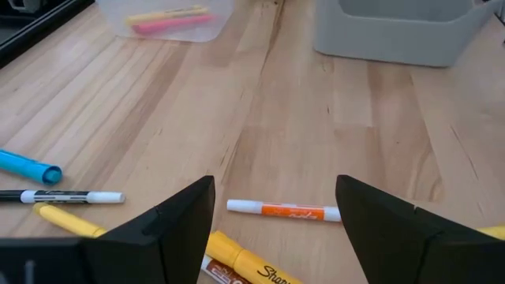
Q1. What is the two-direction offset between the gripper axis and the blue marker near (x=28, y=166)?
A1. left 8.6 in, down 1.7 in

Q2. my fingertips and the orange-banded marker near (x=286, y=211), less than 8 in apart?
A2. yes

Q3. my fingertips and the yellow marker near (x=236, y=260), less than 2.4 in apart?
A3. no

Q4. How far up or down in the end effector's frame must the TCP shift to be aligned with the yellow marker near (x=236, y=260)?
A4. down 3.1 in

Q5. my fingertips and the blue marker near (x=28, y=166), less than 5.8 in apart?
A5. no

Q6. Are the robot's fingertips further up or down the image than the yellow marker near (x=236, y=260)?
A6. up

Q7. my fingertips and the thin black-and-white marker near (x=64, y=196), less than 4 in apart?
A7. no

